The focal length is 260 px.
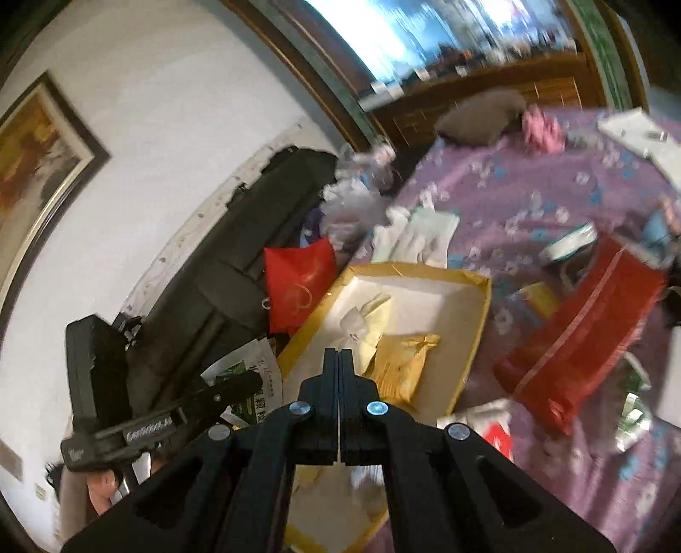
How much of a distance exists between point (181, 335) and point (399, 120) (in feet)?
4.755

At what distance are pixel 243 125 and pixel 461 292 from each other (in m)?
1.526

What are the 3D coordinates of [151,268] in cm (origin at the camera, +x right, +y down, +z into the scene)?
(-89.0, -9.8, 103.0)

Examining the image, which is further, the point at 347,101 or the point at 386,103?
the point at 347,101

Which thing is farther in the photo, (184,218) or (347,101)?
(347,101)

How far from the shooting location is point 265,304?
1059 millimetres

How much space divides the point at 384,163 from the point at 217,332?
1017mm

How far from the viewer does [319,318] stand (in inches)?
12.45

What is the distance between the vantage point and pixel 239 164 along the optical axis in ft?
4.139

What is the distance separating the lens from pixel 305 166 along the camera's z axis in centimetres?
126.9

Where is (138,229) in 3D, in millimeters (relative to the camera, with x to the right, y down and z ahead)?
(-958, -282, 977)

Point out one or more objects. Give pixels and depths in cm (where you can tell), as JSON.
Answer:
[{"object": "long red packet", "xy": [583, 332]}, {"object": "box", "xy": [483, 306], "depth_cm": 20.9}]

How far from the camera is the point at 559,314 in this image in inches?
5.42

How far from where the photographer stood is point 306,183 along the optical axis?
4.143ft

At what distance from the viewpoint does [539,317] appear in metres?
0.173

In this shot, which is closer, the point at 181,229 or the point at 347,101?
the point at 181,229

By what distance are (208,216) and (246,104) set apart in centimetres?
73.4

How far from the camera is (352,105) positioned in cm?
130.8
